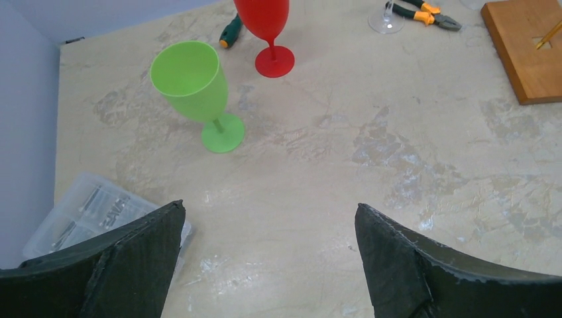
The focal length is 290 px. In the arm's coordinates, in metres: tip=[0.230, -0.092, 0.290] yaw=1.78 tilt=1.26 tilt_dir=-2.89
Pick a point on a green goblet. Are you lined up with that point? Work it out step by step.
Green goblet: pixel (188, 79)
Going straight down, the gripper lands at: (298, 257)
Error right in the picture ≈ -0.140 m
Error up in the picture ≈ 0.221 m
Picture right, in the arm's axes = (cos(yaw), sin(yaw)) = (cos(1.78), sin(1.78)) = (-0.208, 0.978)
Picture up, in the arm's axes = (-sin(yaw), cos(yaw)) = (-0.978, -0.208)
Move = error right × picture right + error up × picture up = -0.140 × (-0.208, 0.978) + 0.221 × (-0.978, -0.208) = (-0.187, -0.183) m
New position = tip + move = (0.230, -0.092) + (-0.187, -0.183) = (0.043, -0.275) m
Length of the move = √((-0.187)² + (-0.183)²) = 0.262 m
Lined up (within 0.02 m)? 0.262 ≥ 0.02, so no
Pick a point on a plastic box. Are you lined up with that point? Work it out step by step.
Plastic box: pixel (96, 208)
Going straight down, the gripper lands at: (298, 257)
Error right in the picture ≈ -0.313 m
Error up in the picture ≈ 0.072 m
Picture right, in the arm's axes = (cos(yaw), sin(yaw)) = (cos(1.78), sin(1.78)) = (-0.208, 0.978)
Picture up, in the arm's axes = (-sin(yaw), cos(yaw)) = (-0.978, -0.208)
Move = error right × picture right + error up × picture up = -0.313 × (-0.208, 0.978) + 0.072 × (-0.978, -0.208) = (-0.005, -0.321) m
New position = tip + move = (0.230, -0.092) + (-0.005, -0.321) = (0.225, -0.413) m
Length of the move = √((-0.005)² + (-0.321)²) = 0.321 m
Lined up (within 0.02 m)? 0.321 ≥ 0.02, so no
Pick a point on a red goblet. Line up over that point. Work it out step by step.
Red goblet: pixel (264, 13)
Going straight down, the gripper lands at: (298, 257)
Error right in the picture ≈ -0.035 m
Error up in the picture ≈ 0.307 m
Picture right, in the arm's axes = (cos(yaw), sin(yaw)) = (cos(1.78), sin(1.78)) = (-0.208, 0.978)
Picture up, in the arm's axes = (-sin(yaw), cos(yaw)) = (-0.978, -0.208)
Move = error right × picture right + error up × picture up = -0.035 × (-0.208, 0.978) + 0.307 × (-0.978, -0.208) = (-0.293, -0.098) m
New position = tip + move = (0.230, -0.092) + (-0.293, -0.098) = (-0.063, -0.190) m
Length of the move = √((-0.293)² + (-0.098)²) = 0.309 m
Lined up to begin with (within 0.02 m)? 0.309 ≥ 0.02, so no
